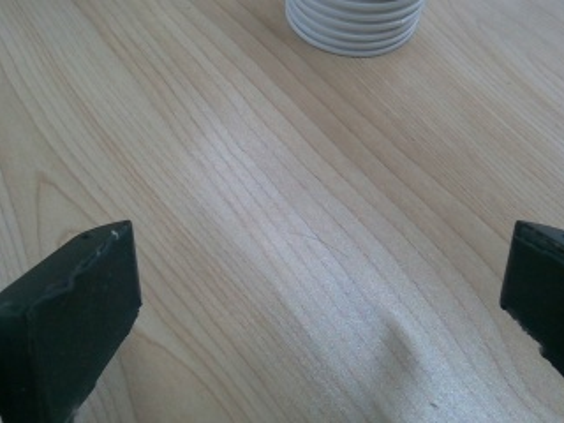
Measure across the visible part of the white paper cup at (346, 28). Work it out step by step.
True span ≈ 6.2 cm
Endpoints: (293, 28), (415, 28)
Span in pixels = 415 - 293 = 122 px
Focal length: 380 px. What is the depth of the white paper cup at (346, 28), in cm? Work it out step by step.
Distance = focal length × true span / span in pixels = 380 × 6.2 / 122 = 19.3 cm
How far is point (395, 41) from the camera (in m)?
0.193
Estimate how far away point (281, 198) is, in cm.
15.6
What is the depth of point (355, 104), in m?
0.181
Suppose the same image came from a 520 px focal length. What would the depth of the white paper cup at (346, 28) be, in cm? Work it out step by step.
Distance = focal length × true span / span in pixels = 520 × 6.2 / 122 = 26.4 cm
